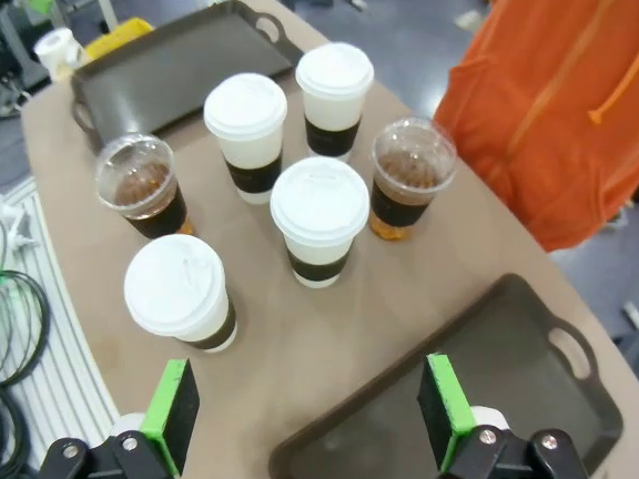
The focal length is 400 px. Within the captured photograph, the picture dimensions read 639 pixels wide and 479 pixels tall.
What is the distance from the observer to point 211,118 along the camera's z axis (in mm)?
306

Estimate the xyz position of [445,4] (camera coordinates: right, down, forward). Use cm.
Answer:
(85.9, -160.9, 233.6)

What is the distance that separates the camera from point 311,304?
0.484 meters

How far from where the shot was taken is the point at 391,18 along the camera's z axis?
86.83 inches

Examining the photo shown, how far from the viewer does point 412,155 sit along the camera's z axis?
1.234 ft

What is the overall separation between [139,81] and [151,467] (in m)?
0.733

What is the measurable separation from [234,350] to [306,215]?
20.6 cm

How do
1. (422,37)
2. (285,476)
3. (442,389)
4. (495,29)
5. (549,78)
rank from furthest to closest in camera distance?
(422,37) > (495,29) > (549,78) > (285,476) > (442,389)

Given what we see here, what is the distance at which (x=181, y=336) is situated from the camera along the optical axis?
32.0 cm

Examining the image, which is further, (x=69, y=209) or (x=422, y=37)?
(x=422, y=37)

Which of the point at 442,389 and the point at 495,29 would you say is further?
the point at 495,29

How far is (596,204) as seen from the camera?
496mm

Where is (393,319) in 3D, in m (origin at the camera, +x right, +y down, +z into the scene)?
(0.090, 0.097, 0.478)

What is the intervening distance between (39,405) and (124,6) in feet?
9.430

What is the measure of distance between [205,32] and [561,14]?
647 mm

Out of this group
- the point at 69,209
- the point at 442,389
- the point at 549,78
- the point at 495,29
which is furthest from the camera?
the point at 69,209

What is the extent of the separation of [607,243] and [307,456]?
6.270ft

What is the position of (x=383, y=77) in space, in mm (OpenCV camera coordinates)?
(327, -834, 1934)

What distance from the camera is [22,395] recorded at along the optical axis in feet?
1.750

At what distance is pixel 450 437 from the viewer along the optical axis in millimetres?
94

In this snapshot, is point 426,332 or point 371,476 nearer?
point 371,476

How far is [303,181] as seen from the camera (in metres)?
0.362

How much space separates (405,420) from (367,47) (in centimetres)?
207.4
